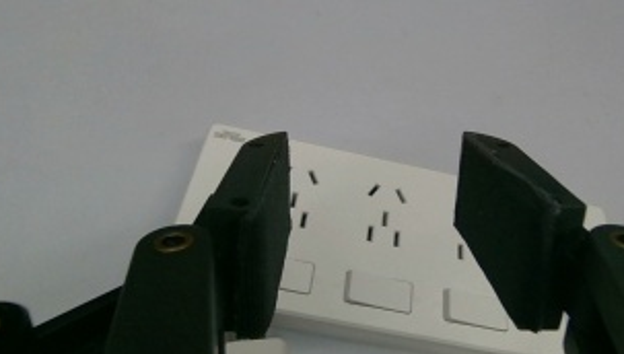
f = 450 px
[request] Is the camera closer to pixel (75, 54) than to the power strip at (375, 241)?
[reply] no
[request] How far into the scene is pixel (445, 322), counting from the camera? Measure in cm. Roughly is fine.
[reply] approximately 19 cm
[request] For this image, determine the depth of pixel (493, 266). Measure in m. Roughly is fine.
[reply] approximately 0.09 m
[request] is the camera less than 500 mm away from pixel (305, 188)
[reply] yes
